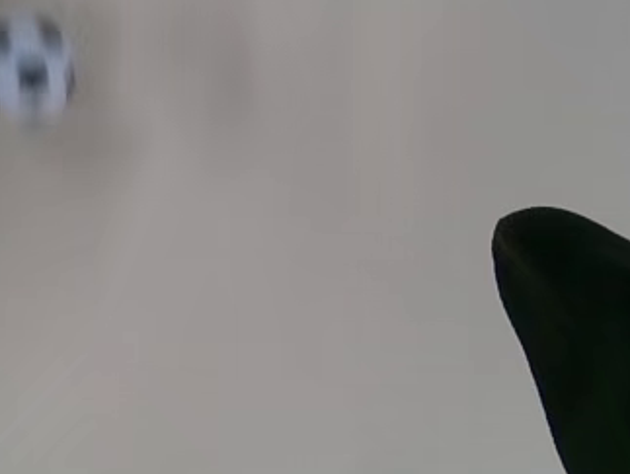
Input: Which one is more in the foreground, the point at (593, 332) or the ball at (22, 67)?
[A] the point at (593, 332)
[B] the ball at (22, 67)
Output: [A]
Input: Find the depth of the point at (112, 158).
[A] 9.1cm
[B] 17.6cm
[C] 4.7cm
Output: [B]
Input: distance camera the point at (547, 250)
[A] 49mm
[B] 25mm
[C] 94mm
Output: [C]
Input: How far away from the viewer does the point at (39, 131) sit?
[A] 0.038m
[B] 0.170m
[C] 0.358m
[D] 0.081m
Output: [B]
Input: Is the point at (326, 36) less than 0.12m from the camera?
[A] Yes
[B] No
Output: [B]
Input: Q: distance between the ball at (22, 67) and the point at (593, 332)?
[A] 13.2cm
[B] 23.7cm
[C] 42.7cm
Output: [A]
